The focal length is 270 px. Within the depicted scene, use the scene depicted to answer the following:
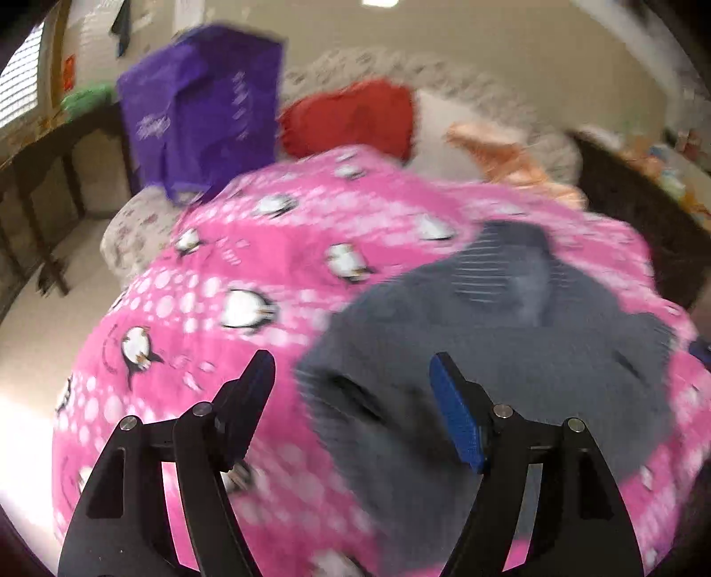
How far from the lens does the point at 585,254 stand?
0.340m

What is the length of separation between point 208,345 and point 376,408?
0.460 feet

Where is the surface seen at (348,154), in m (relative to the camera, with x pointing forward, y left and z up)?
(0.432, 0.007, 0.233)

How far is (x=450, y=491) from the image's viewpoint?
128mm

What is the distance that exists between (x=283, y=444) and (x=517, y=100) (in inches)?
46.13

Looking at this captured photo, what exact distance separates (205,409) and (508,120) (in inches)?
43.24

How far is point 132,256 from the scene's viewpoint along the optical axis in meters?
0.376

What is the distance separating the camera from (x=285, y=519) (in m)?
0.124

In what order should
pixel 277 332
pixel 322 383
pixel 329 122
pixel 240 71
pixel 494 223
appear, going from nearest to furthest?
pixel 322 383
pixel 277 332
pixel 494 223
pixel 240 71
pixel 329 122

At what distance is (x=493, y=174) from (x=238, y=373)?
30.70 inches

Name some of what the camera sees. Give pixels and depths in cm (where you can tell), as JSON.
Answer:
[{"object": "grey knitted garment", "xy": [489, 355]}, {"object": "pink penguin-print blanket", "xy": [200, 311], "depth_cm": 21.7}, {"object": "orange cloth", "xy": [502, 156], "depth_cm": 60.7}]

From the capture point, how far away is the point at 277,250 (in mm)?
269

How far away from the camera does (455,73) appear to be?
0.674 metres

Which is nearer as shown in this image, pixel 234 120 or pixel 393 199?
pixel 393 199

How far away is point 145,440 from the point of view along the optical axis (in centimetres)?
5.4

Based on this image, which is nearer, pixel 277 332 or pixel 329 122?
pixel 277 332

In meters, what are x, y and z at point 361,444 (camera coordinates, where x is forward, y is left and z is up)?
(0.154, -0.006, -0.098)

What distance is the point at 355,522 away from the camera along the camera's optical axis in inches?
5.11
